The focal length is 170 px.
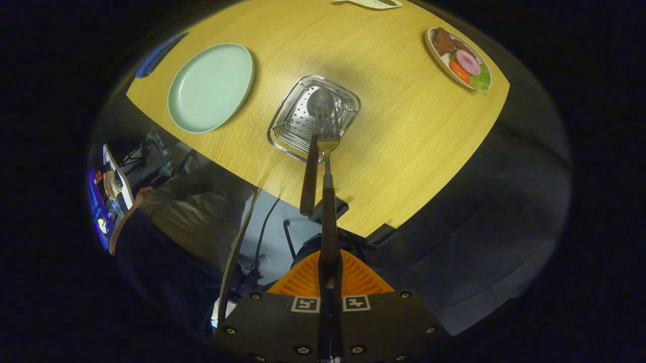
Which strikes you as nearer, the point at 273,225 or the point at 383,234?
the point at 383,234

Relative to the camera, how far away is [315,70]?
200 millimetres

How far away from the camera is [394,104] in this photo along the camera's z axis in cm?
22.9

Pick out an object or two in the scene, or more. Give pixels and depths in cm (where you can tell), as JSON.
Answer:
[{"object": "wooden table", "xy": [404, 131], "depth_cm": 25.4}, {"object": "fork", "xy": [328, 166]}, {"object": "pale green plate", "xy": [209, 88], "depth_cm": 19.0}, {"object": "spoon", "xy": [315, 146]}, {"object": "wire cutlery holder", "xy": [298, 126]}]

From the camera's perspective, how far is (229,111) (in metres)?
0.22

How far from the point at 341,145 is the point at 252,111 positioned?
0.17 meters

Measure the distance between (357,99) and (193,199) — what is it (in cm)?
56.6

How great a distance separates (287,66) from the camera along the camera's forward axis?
0.19m

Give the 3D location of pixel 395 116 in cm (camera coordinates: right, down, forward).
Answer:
(11.8, -14.0, 24.1)

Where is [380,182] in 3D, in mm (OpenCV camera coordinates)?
(104, -12, 312)

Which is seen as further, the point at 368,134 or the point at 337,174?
the point at 337,174

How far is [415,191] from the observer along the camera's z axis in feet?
1.05

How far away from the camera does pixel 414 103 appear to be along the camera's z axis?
0.739 ft

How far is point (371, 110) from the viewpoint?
0.24 meters

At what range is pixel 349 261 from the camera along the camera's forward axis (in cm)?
11.3

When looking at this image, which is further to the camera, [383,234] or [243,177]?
[383,234]

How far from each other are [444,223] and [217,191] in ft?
2.56

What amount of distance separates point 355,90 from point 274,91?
0.13 m
